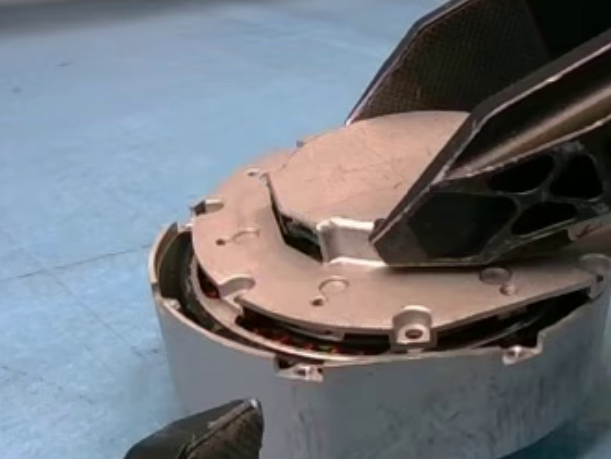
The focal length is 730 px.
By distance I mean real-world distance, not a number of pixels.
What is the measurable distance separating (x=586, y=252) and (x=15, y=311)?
138 mm

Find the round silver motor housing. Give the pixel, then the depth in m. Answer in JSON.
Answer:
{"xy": [389, 396], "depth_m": 0.113}

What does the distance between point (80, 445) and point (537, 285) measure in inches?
3.62

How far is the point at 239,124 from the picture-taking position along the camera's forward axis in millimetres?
309

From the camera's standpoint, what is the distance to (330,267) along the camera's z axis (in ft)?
0.43

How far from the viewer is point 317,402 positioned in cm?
11.4

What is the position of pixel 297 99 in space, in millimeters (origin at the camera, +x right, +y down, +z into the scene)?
(-3, -57, 337)

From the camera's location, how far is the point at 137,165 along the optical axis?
273 mm

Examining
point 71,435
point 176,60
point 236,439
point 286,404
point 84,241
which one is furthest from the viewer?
point 176,60

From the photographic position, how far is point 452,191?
0.12m

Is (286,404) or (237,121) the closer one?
(286,404)

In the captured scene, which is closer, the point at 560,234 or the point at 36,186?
the point at 560,234

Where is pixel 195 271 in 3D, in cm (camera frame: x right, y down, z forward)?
(-2.1, 0.9, 14.4)

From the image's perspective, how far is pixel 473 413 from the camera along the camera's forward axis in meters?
0.12

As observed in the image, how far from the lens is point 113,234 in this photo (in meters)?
0.23

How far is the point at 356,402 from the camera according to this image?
0.11 metres

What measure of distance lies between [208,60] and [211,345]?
0.30m

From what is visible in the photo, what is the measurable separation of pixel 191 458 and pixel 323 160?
0.281 feet
